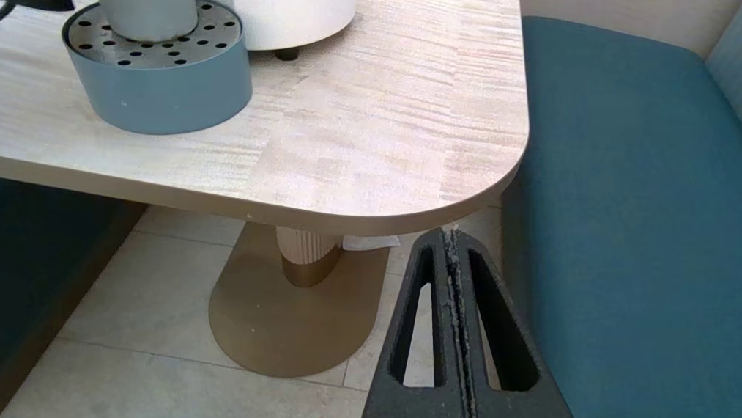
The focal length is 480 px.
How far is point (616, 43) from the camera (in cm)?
124.9
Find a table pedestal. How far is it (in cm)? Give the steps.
Pixel: (299, 287)
Opposite edges: (214, 288), (374, 320)
Apparent size = √((374 - 214)² + (320 - 288)²) = 163 px
Actual size ≈ 38.8 cm
Distance = focal length × actual size / apparent size = 480 × 38.8 / 163 = 114.3 cm
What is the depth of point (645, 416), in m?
0.592
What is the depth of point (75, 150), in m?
0.323
